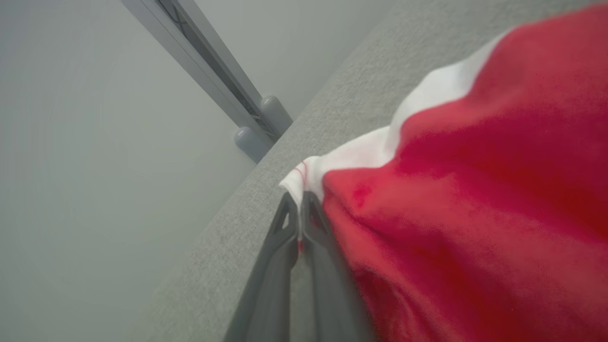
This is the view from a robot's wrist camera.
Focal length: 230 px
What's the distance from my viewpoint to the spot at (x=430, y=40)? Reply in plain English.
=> The depth of the spot at (x=430, y=40) is 14.9 cm.
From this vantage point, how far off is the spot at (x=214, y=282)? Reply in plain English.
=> In camera coordinates, the spot at (x=214, y=282) has a depth of 12.9 cm.
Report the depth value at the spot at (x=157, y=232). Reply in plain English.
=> The spot at (x=157, y=232) has a depth from the camera of 39.3 cm.
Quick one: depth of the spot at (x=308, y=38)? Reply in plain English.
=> Measured from the camera, the spot at (x=308, y=38) is 44.7 cm away.
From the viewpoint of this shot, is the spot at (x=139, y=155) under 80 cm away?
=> Yes
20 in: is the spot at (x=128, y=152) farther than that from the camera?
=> No
